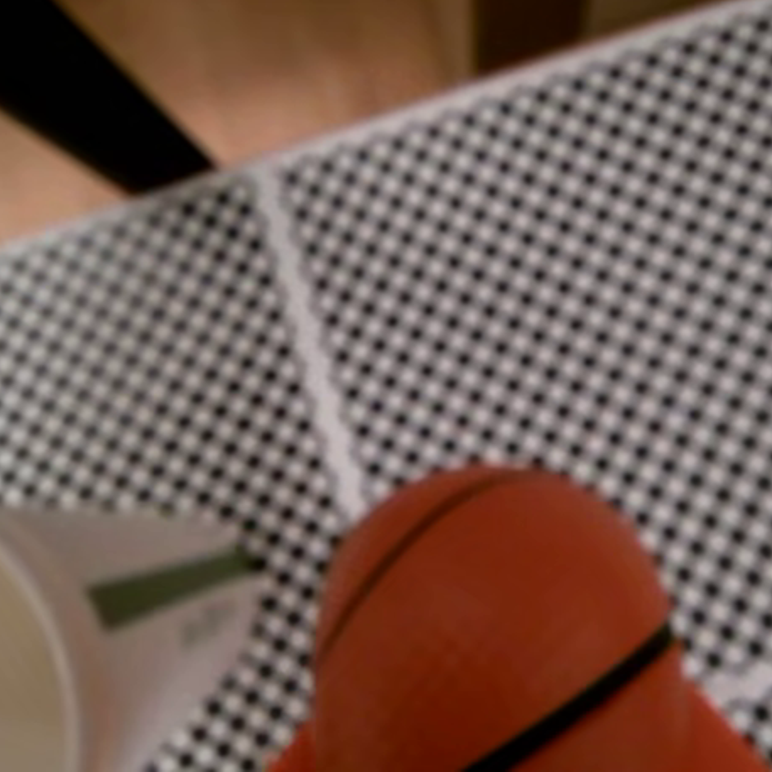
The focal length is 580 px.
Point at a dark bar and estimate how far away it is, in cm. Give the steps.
Position in the image: (54, 80)
Edges: (17, 119), (95, 44)
Span in the image = √((95 − 17)² + (119 − 44)²) = 108 px
Physical span ≈ 3.0 cm
Depth = focal length × physical span ÷ span in the image = 580 × 3.0 ÷ 108 = 16.1 cm
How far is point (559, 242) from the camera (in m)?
0.193
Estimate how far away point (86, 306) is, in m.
0.204
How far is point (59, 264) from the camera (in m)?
0.206
